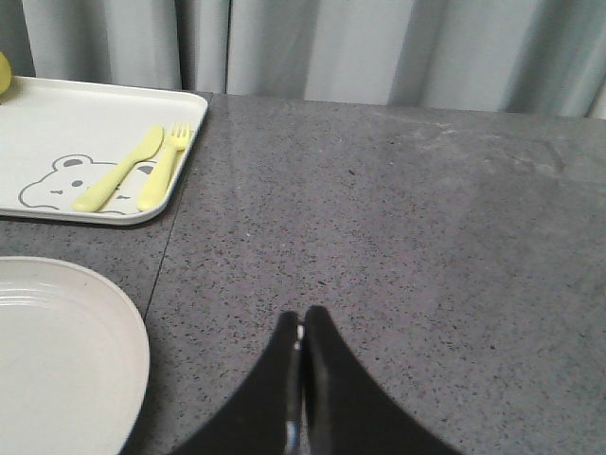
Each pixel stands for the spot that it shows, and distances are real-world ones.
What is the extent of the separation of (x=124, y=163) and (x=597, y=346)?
0.426m

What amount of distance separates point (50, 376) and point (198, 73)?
45.9 cm

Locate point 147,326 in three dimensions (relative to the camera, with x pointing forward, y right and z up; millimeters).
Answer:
(313, -102, -73)

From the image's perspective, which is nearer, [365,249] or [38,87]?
[365,249]

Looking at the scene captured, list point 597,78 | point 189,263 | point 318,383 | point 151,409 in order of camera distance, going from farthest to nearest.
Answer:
point 597,78
point 189,263
point 151,409
point 318,383

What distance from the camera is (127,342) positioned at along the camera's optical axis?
0.283 meters

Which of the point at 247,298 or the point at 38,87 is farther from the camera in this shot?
the point at 38,87

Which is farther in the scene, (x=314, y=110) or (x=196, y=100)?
(x=314, y=110)

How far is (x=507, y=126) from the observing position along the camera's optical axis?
2.105 feet

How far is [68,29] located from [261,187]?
0.364 m

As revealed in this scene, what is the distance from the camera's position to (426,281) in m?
0.373

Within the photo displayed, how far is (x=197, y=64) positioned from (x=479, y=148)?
38.2 cm

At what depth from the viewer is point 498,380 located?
0.993 feet

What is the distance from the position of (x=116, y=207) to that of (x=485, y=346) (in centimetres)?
31.3

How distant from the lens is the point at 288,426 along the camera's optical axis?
68mm

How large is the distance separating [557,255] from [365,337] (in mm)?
212

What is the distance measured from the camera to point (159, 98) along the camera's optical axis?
58.8 centimetres

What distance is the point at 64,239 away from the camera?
0.373 meters

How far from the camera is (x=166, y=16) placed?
58.7 cm

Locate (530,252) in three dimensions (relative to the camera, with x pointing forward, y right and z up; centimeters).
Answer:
(41.6, 20.4, -3.2)

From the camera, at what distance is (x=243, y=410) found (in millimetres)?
72

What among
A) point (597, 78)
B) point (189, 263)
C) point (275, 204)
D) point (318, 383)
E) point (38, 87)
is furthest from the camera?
point (597, 78)

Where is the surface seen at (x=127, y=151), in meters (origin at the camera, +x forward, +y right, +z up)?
(0.482, -0.178, 0.067)
